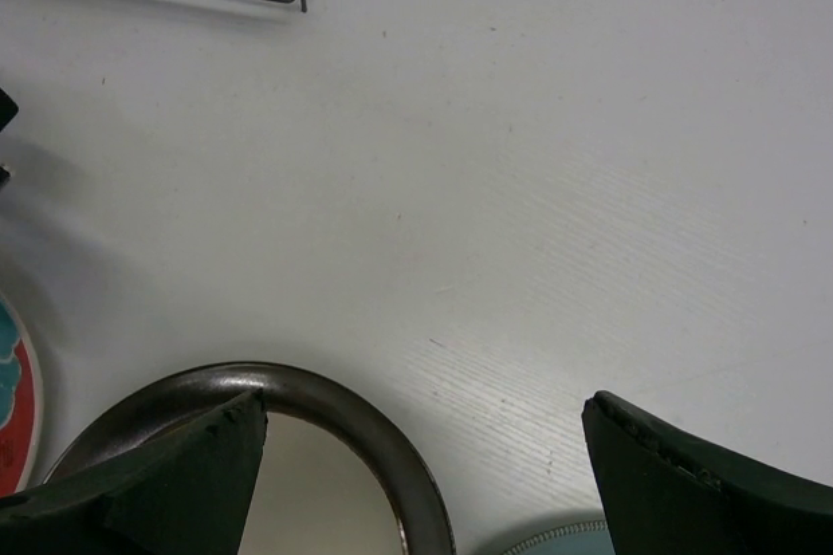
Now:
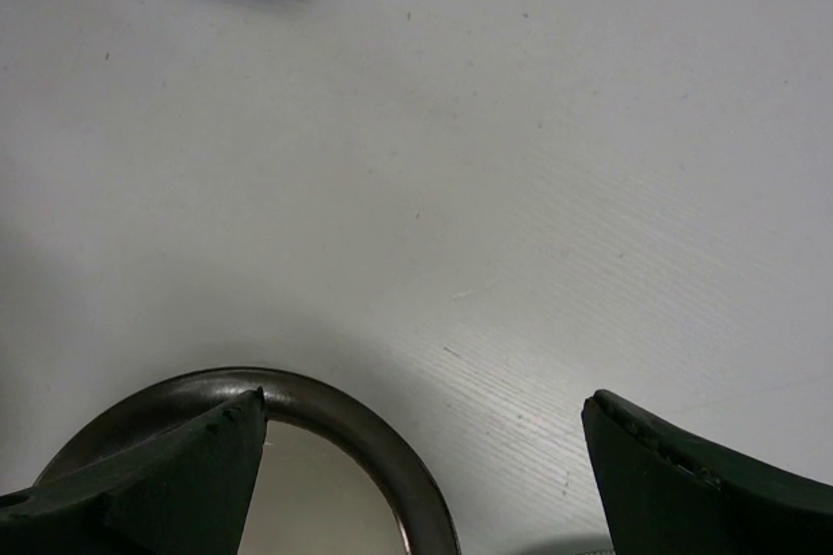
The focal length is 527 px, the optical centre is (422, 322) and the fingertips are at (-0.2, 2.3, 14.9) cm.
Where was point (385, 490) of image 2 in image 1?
[379, 476]
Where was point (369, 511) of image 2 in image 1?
[365, 501]
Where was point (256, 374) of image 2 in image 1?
[255, 368]
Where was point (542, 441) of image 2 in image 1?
[525, 423]
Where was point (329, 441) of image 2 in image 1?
[327, 431]
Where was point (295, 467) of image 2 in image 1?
[294, 457]
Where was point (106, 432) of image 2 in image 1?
[111, 429]
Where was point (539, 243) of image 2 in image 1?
[515, 238]
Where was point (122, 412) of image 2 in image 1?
[127, 408]
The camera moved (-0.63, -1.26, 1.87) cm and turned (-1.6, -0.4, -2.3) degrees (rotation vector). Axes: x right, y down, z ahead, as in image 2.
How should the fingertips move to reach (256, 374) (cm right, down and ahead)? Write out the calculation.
Match in image 1: (255, 368)
Lens distortion: small
Corrected for the turn = (255, 368) rotated by (1.6, 0.4, 2.3) degrees = (258, 346)
Disparity in y = 346 - 374 = -28 px
Pixels from centre = 346 - 322 = 24 px
Depth = (focal length * move down - pixels from centre * move ahead) / disparity = (527 * (-1.26) - 24 * 1.87) / (-28) = (-664.02 - 44.88) / (-28) = -708.9 / (-28) = 25.3 cm
Right of the camera = (x - centre x) * depth / focal length = (256 - 422) * 25.3 / 527 = -8.0 cm
Down from the camera = (y - centre y) * depth / focal length = (374 - 322) * 25.3 / 527 = 2.5 cm
From the fingertips = (right, down, depth) - fingertips = (-8.0, 2.5, 25.3) - (-0.2, 2.3, 14.9) = (-7.8, 0.2, 10.4) cm
If I closed now, would that point be between the fingertips? no
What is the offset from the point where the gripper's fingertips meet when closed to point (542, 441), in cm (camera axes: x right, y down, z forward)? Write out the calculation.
Match in image 1: (525, 423)
Lens distortion: small
Corrected for the turn = (525, 423) rotated by (1.6, 0.4, 2.3) degrees = (524, 412)
Disparity in y = 412 - 441 = -29 px
Pixels from centre = 412 - 322 = 90 px
Depth = (focal length * move down - pixels from centre * move ahead) / disparity = (527 * (-1.26) - 90 * 1.87) / (-29) = (-664.02 - 168.3) / (-29) = -832.32 / (-29) = 28.7 cm
Right of the camera = (x - centre x) * depth / focal length = (542 - 422) * 28.7 / 527 = 6.5 cm
Down from the camera = (y - centre y) * depth / focal length = (441 - 322) * 28.7 / 527 = 6.5 cm
From the fingertips = (right, down, depth) - fingertips = (6.5, 6.5, 28.7) - (-0.2, 2.3, 14.9) = (6.7, 4.2, 13.8) cm
If I closed now, would that point be between the fingertips? no
